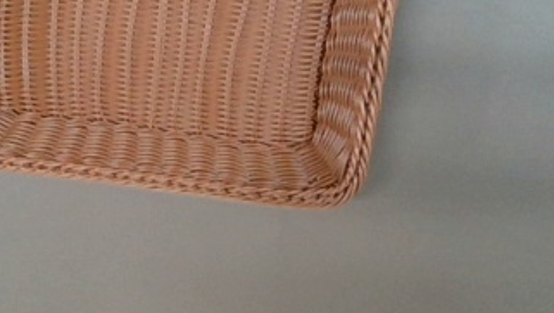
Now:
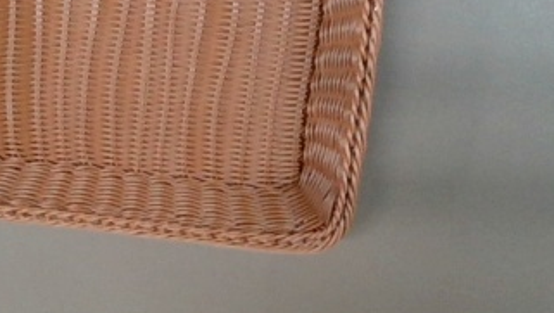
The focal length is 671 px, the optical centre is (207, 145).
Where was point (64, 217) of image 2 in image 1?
[79, 170]
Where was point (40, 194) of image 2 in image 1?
[55, 148]
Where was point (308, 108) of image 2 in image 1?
[323, 66]
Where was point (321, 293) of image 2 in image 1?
[332, 251]
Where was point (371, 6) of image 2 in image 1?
out of view
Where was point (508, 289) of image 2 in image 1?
[516, 250]
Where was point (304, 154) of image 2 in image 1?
[318, 113]
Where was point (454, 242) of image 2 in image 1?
[464, 203]
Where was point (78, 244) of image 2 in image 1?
[92, 200]
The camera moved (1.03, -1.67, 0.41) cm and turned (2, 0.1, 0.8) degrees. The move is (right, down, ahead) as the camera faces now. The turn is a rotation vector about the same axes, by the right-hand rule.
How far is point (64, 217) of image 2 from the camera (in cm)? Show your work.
Match in image 1: (79, 170)
Lens distortion: small
Corrected for the turn = (79, 170) rotated by (-2, -0.1, -0.8) degrees = (78, 195)
Shift in y = 195 − 217 = -22 px
Pixels from centre = 195 − 145 = 50 px
Depth = (focal length × move down − pixels from centre × move ahead) ÷ shift = (671 × (-1.67) − 50 × 0.41) ÷ (-22) = (-1120.57 − 20.5) ÷ (-22) = -1141.07 ÷ (-22) = 51.9 cm
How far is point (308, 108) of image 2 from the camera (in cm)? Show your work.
Match in image 1: (323, 66)
Lens distortion: small
Corrected for the turn = (323, 66) rotated by (-2, -0.1, -0.8) degrees = (320, 88)
Shift in y = 88 − 108 = -20 px
Pixels from centre = 88 − 145 = -57 px
Depth = (focal length × move down − pixels from centre × move ahead) ÷ shift = (671 × (-1.67) − (-57) × 0.41) ÷ (-20) = (-1120.57 − (-23.37)) ÷ (-20) = -1097.2 ÷ (-20) = 54.9 cm
